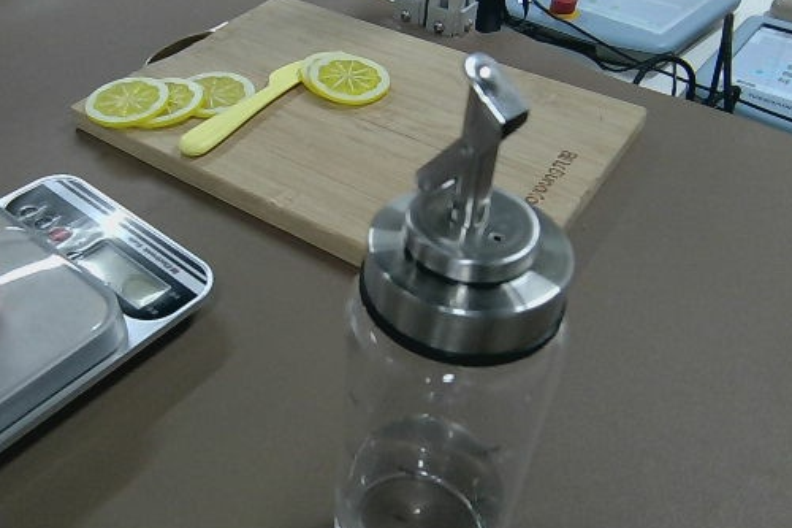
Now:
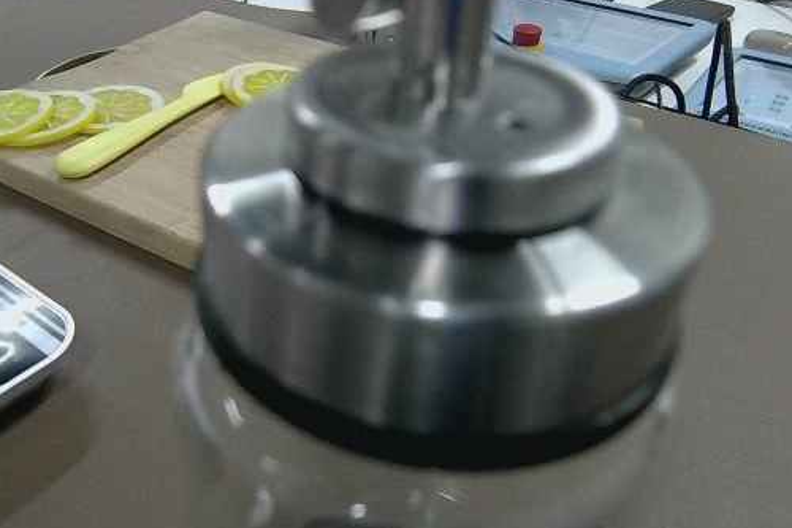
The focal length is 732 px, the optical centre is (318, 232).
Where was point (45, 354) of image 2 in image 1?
[195, 293]
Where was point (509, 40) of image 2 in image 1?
[547, 7]
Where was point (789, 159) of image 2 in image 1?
[768, 143]
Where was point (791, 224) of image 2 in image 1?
[755, 202]
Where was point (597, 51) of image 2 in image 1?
[629, 19]
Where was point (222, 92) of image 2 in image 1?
[300, 80]
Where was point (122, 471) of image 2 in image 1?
[251, 373]
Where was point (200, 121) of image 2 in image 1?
[284, 105]
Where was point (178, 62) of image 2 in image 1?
[261, 48]
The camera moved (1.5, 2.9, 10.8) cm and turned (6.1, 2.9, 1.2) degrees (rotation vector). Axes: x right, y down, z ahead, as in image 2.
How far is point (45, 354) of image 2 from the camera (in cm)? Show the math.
Same point in image 1: (195, 293)
Lens distortion: small
Corrected for the turn = (195, 293) rotated by (-6.1, -2.9, -1.2) degrees = (157, 377)
Shift in x = 157 - 45 = 112 px
Pixels from centre = 157 - 318 = -161 px
Depth = (focal length * move right - pixels from centre * move ahead) / shift = (732 * 1.5 - (-161) * 10.8) / 112 = (1098 - (-1738.8)) / 112 = 2836.8 / 112 = 25.3 cm
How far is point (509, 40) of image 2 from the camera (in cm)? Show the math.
Same point in image 1: (547, 7)
Lens distortion: small
Corrected for the turn = (547, 7) rotated by (-6.1, -2.9, -1.2) degrees = (498, 88)
Shift in y = 88 - 40 = 48 px
Pixels from centre = 88 - 232 = -144 px
Depth = (focal length * move down - pixels from centre * move ahead) / shift = (732 * 2.9 - (-144) * 10.8) / 48 = (2122.8 - (-1555.2)) / 48 = 3678 / 48 = 76.6 cm
